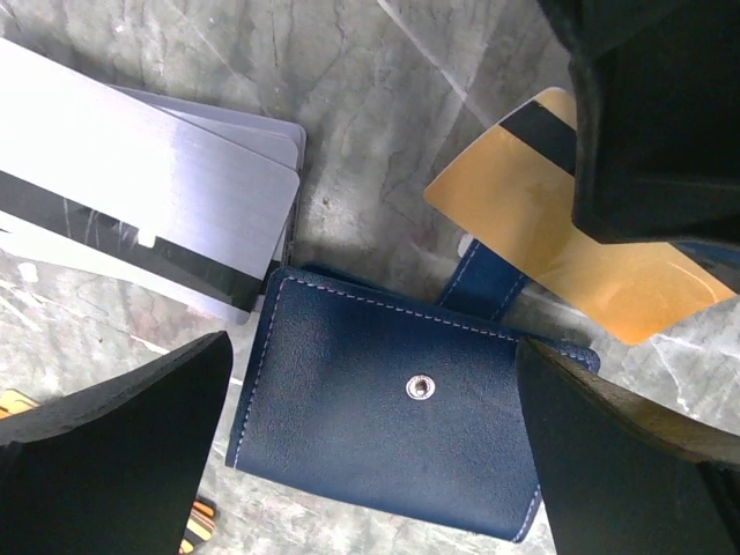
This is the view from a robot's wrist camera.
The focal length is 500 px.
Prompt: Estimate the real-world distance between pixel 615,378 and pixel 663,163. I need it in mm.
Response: 100 mm

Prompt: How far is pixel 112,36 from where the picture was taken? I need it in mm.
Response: 131 mm

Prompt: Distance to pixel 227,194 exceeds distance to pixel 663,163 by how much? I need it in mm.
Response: 53 mm

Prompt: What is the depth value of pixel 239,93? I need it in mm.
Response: 134 mm

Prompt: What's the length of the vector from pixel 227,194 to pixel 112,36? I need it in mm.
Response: 48 mm

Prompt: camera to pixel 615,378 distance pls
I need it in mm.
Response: 163 mm

